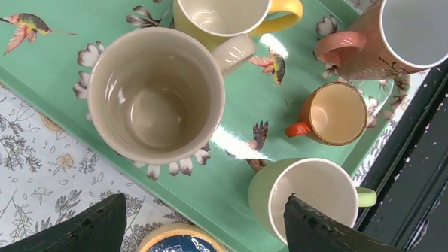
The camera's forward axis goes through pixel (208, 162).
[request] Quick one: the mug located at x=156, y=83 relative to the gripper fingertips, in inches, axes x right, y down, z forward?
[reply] (-1.9, -3.9, 6.9)
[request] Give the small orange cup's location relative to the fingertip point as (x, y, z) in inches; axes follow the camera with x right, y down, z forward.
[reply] (5.2, -2.8, 7.2)
